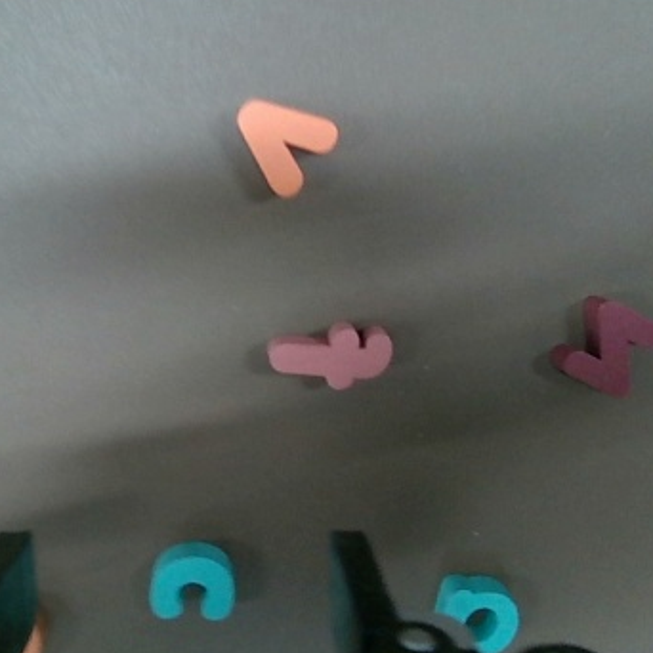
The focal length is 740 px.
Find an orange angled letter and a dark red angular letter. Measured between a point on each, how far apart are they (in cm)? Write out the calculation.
Orange angled letter: at (270, 126), depth ≈ 18.9 cm
Dark red angular letter: at (604, 344), depth ≈ 20.8 cm
Offset in the image plane ≈ 11.1 cm
Depth offset = 20.8 − 18.9 = 1.9 cm
Straight-line distance = √(offset in the image plane² + depth offset²) = √(11.1² + 1.9²) = 11.3 cm
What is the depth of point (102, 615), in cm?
22.3
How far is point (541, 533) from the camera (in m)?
0.227
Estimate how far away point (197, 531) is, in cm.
22.0
